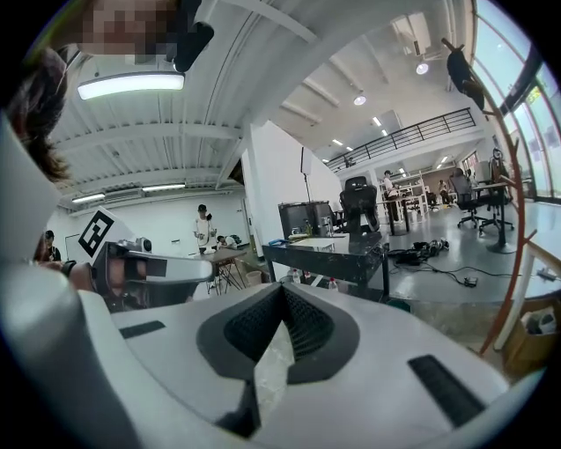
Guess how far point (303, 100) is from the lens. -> Roughly 4.09 m from the viewpoint.
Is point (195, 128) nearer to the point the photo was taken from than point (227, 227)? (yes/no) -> yes
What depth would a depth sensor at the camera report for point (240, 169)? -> The depth is 3.58 m.
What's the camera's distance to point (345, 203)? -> 1.77 m, roughly.
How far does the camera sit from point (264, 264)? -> 2.63 m.
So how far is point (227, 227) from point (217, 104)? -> About 4.25 m.
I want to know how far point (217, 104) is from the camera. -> It's about 1.49 m away.
